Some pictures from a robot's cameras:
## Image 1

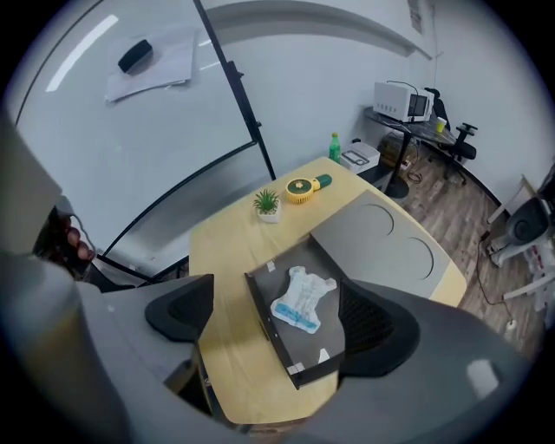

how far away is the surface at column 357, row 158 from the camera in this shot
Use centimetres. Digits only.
65.3
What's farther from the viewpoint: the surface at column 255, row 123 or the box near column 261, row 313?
surface at column 255, row 123
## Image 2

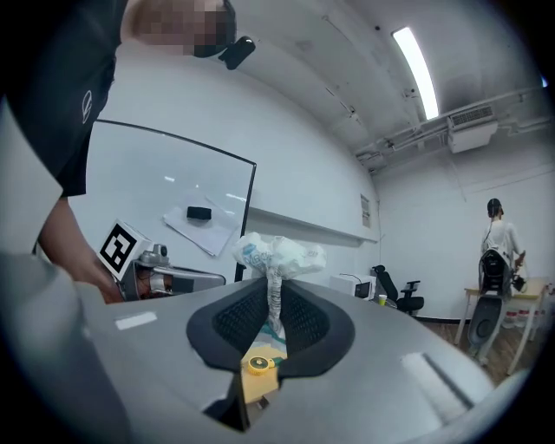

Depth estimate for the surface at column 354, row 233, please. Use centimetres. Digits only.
163.6
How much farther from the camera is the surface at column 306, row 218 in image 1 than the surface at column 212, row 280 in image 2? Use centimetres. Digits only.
16.2
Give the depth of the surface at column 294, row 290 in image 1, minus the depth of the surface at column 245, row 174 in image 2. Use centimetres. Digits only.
-53.2
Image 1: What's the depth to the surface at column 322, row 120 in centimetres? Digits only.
81.8
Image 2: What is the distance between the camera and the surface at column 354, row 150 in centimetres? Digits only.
208.1
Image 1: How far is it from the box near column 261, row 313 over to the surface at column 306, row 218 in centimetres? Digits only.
23.9
